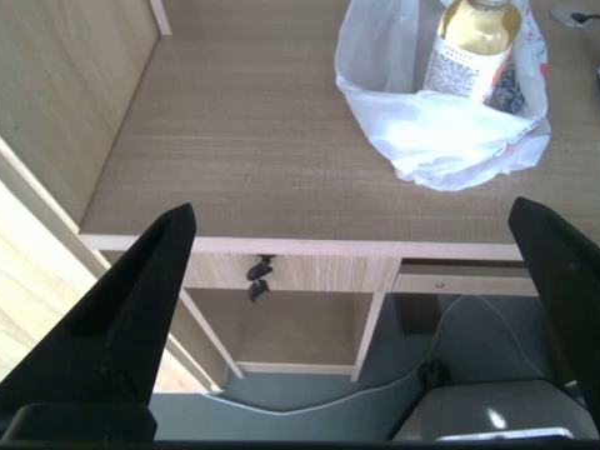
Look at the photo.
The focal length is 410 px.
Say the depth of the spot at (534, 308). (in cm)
roughly 110 centimeters
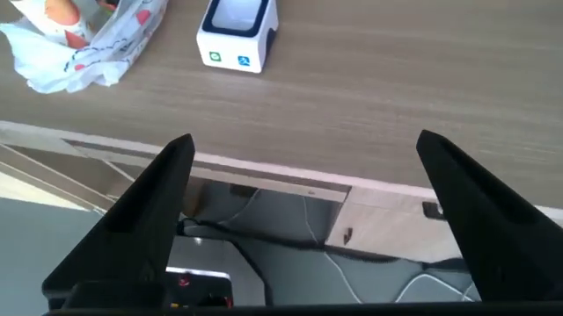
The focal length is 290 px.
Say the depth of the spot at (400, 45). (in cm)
roughly 45 centimeters
